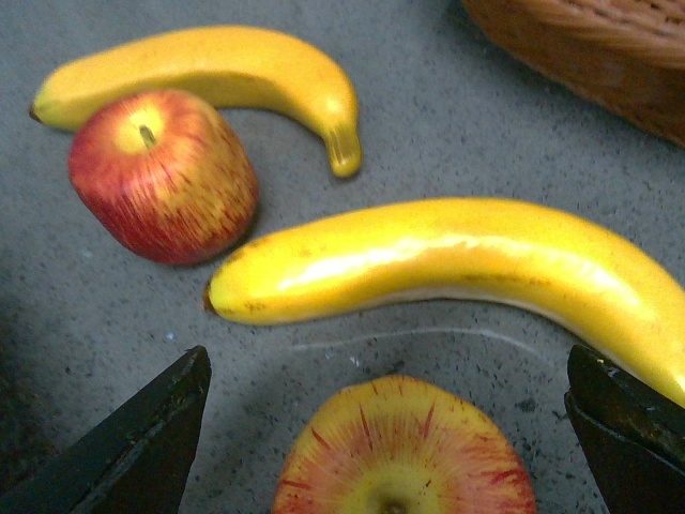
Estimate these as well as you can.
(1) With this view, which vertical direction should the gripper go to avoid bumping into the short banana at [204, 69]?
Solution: Down
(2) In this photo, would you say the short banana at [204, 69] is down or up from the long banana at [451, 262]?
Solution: Up
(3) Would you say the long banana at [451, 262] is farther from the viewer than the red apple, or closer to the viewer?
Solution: Farther
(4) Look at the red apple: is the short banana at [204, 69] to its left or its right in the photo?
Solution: Left
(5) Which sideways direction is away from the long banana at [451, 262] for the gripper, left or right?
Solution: Left
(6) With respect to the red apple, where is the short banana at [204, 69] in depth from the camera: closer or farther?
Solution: Farther
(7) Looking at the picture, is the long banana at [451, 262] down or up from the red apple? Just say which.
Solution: Up
